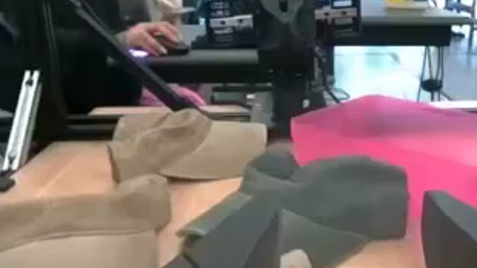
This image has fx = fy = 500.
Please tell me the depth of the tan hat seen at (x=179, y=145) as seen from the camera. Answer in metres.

It's roughly 0.606 metres from the lens.

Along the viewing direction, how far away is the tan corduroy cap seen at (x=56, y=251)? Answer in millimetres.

Roughly 378 millimetres from the viewpoint.

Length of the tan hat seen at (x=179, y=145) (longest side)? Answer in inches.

Around 7.4 inches, longest side.

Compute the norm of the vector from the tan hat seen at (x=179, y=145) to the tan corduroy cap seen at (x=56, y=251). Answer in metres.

That's roughly 0.242 metres.

